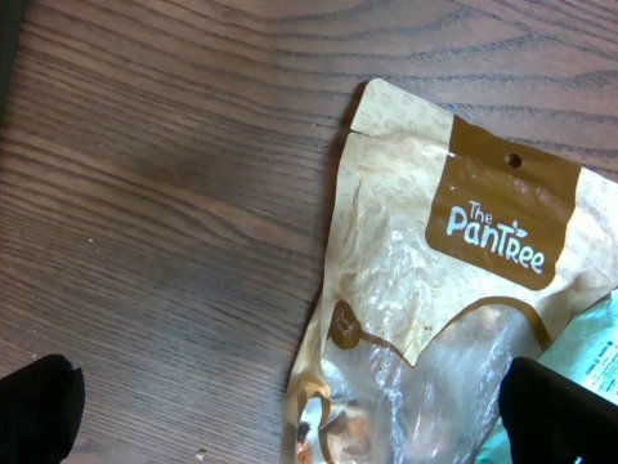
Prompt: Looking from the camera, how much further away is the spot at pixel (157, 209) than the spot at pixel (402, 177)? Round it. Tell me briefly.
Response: Close to 3 cm.

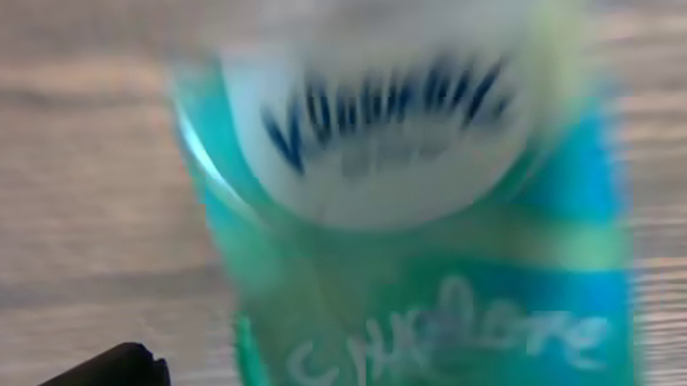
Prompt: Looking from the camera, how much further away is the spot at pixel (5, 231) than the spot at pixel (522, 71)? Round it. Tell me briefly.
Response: Close to 3 cm.

